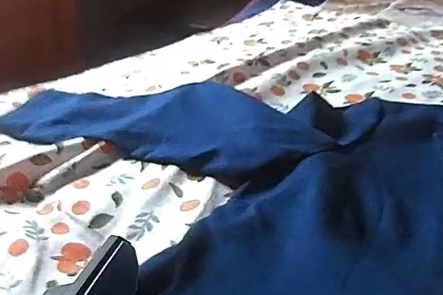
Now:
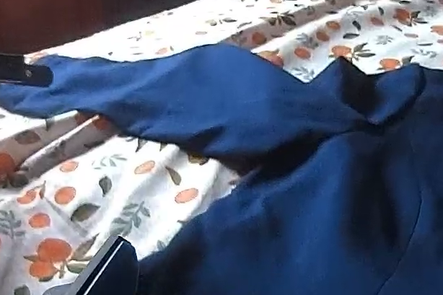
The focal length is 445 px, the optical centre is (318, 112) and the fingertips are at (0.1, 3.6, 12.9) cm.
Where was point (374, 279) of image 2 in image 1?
[348, 262]
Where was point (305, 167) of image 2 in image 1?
[287, 180]
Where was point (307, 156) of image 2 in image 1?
[289, 172]
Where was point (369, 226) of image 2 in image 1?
[342, 224]
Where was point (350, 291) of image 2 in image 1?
[330, 270]
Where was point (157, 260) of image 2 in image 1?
[170, 255]
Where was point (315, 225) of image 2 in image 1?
[299, 224]
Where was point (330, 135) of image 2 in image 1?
[306, 155]
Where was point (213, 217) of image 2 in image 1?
[216, 220]
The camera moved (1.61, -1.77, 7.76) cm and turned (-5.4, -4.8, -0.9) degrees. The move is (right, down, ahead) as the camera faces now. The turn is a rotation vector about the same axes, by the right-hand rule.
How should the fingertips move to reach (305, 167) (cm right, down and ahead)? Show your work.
Same point in image 1: (287, 180)
Lens distortion: small
Without the rotation = (287, 180) rotated by (5.4, 4.8, 0.9) degrees = (324, 137)
Disparity in y = 137 - 167 = -30 px
Pixels from centre = 137 - 112 = 25 px
Depth = (focal length · move down - pixels from centre · move ahead) / disparity = (445 · (-1.77) - 25 · 7.76) / (-30) = (-787.65 - 194) / (-30) = -981.65 / (-30) = 32.7 cm
Right of the camera = (x - centre x) · depth / focal length = (305 - 318) · 32.7 / 445 = -1.0 cm
Down from the camera = (y - centre y) · depth / focal length = (167 - 112) · 32.7 / 445 = 4.0 cm
Offset = (right, down, depth) - fingertips = (-1.0, 4.0, 32.7) - (0.1, 3.6, 12.9) = (-1.1, 0.4, 19.8) cm
Between the fingers? no
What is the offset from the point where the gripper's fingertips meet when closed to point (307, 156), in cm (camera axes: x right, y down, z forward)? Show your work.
Same point in image 1: (289, 172)
Lens distortion: small
Without the rotation = (289, 172) rotated by (5.4, 4.8, 0.9) degrees = (326, 129)
Disparity in y = 129 - 156 = -27 px
Pixels from centre = 129 - 112 = 17 px
Depth = (focal length · move down - pixels from centre · move ahead) / disparity = (445 · (-1.77) - 17 · 7.76) / (-27) = (-787.65 - 131.92) / (-27) = -919.57 / (-27) = 34.1 cm
Right of the camera = (x - centre x) · depth / focal length = (307 - 318) · 34.1 / 445 = -0.8 cm
Down from the camera = (y - centre y) · depth / focal length = (156 - 112) · 34.1 / 445 = 3.4 cm
Offset = (right, down, depth) - fingertips = (-0.8, 3.4, 34.1) - (0.1, 3.6, 12.9) = (-0.9, -0.2, 21.2) cm
Between the fingers? no
